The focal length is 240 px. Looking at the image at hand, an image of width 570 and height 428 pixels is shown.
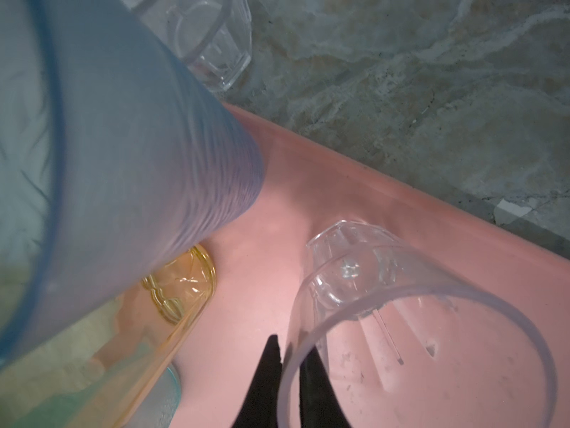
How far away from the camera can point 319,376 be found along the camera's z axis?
72 mm

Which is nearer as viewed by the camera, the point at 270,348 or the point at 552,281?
the point at 270,348

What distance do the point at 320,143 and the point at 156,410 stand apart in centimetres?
21.2

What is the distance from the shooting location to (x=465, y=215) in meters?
0.152

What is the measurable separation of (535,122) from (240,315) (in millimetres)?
226

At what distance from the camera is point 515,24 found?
142mm

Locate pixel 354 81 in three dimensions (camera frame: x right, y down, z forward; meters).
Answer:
(0.045, -0.080, 0.155)

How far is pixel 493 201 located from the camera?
154mm

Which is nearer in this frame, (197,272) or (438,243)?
(438,243)

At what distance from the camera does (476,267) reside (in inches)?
6.20

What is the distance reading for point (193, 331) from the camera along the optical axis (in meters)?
0.188

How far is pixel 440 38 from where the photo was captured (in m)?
0.147

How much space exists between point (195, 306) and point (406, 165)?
0.587 ft

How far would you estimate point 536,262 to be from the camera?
0.499 feet

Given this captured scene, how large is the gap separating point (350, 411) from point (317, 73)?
22.1 cm

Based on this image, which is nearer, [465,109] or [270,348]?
[270,348]

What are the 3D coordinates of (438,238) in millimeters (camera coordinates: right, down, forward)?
(100, 15, 158)

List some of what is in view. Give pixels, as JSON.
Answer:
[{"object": "clear glass", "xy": [417, 334]}, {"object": "blue glass", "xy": [121, 148]}]
